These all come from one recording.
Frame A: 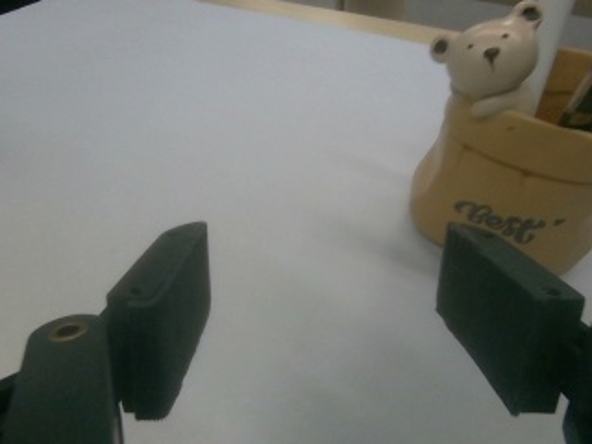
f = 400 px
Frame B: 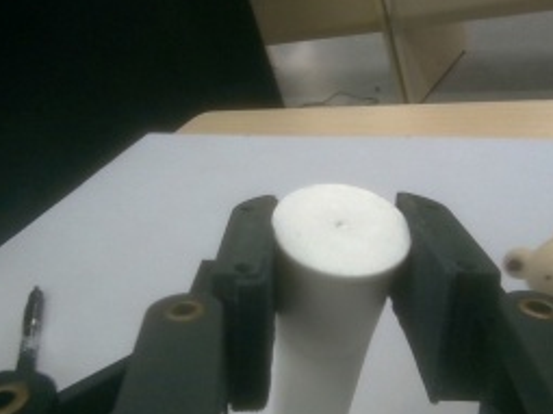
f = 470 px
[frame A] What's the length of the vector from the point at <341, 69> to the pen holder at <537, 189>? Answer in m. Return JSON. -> {"estimate_m": 0.229}
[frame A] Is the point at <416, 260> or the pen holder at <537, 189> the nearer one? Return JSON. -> {"estimate": "pen holder at <537, 189>"}
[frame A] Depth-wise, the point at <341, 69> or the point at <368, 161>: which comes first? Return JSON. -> {"estimate": "point at <368, 161>"}
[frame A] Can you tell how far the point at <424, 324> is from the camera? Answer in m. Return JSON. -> {"estimate_m": 0.173}
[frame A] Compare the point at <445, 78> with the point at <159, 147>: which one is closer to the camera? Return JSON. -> {"estimate": "point at <159, 147>"}
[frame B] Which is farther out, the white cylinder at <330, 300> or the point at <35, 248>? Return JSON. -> {"estimate": "point at <35, 248>"}
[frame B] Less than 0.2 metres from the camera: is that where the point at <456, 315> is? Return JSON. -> {"estimate": true}
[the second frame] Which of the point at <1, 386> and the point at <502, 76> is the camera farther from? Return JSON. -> {"estimate": "point at <502, 76>"}
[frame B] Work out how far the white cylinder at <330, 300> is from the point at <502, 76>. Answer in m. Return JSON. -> {"estimate_m": 1.999}
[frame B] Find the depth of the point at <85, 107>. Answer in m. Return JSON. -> {"estimate_m": 1.160}
